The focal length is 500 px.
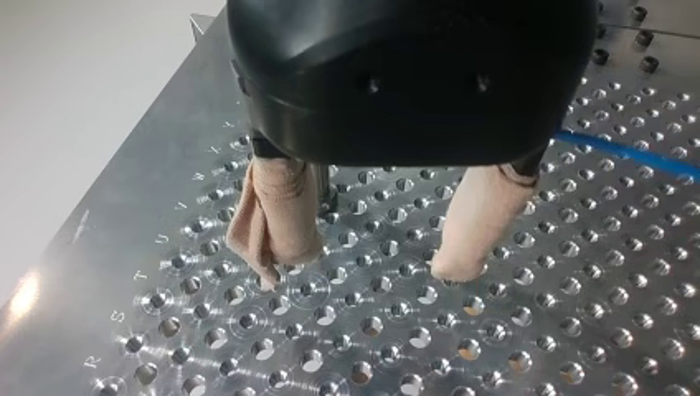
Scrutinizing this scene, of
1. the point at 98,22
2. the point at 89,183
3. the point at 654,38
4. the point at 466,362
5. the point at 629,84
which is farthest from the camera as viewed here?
the point at 98,22

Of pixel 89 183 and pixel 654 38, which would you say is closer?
pixel 89 183

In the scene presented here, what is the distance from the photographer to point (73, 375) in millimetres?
194

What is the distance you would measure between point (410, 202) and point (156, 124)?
5.85 inches

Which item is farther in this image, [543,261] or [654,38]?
[654,38]

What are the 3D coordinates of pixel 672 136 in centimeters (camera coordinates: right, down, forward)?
(17.7, -4.3, 28.1)

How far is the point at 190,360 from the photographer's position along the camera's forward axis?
0.650ft

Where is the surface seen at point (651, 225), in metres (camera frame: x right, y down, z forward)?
(0.142, 0.006, 0.242)

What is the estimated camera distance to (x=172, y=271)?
22.3cm

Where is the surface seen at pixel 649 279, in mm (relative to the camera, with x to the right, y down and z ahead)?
(130, 29, 223)

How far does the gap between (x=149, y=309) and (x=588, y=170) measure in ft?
0.73

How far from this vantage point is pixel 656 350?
203 mm

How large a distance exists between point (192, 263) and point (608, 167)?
0.706ft

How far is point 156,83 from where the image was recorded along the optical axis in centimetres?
31.1

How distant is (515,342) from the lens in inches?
8.05

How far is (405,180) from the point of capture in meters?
0.26

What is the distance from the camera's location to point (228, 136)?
0.28m

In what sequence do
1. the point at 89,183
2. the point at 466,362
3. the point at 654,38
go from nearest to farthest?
the point at 466,362
the point at 89,183
the point at 654,38

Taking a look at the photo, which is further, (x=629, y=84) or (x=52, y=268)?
(x=629, y=84)

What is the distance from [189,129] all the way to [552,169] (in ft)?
0.65

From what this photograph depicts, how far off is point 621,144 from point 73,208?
282 millimetres

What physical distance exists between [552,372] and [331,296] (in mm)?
93

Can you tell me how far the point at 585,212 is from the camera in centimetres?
24.6
